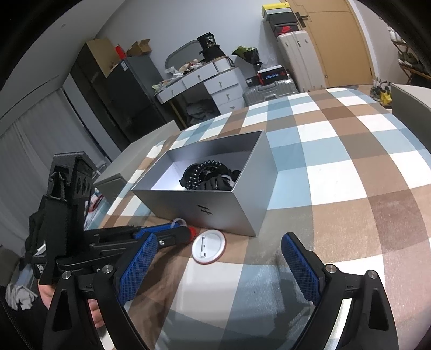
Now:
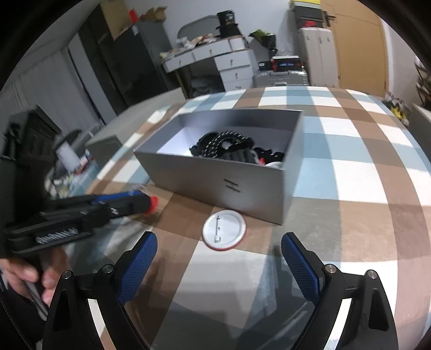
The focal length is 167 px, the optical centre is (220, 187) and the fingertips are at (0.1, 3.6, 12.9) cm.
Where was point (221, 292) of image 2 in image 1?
[210, 299]
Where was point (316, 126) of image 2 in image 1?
[294, 136]
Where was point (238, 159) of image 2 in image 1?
[209, 187]
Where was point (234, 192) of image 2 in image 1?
[209, 214]
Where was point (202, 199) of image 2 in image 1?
[192, 223]
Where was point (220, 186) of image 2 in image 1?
[199, 211]
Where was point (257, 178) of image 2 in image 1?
[220, 201]
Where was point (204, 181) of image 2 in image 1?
[187, 209]
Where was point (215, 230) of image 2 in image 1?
[201, 247]
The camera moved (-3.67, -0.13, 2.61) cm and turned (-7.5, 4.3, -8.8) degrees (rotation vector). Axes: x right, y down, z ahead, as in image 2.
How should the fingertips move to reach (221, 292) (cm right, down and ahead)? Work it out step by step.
Match in image 1: (210, 299)
Lens distortion: too large to triangulate
Depth by eye ≈ 11.2 cm
Right of the camera ≈ 0.1 cm
Down from the camera ≈ 8.3 cm
From the fingertips = (right, down, depth) - fingertips = (0.1, 8.3, 11.2) - (0.1, 3.6, 12.9) = (0.0, 4.7, -1.7) cm
Between the fingers? no
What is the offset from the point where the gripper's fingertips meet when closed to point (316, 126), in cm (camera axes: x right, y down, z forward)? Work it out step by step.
Match in image 1: (294, 136)
Lens distortion: too large to triangulate
Depth by eye ≈ 22.6 cm
Right of the camera ≈ 15.8 cm
Down from the camera ≈ -10.0 cm
From the fingertips = (right, down, depth) - fingertips = (15.8, -10.0, 22.6) - (0.1, 3.6, 12.9) = (15.7, -13.6, 9.7) cm
Between the fingers? no
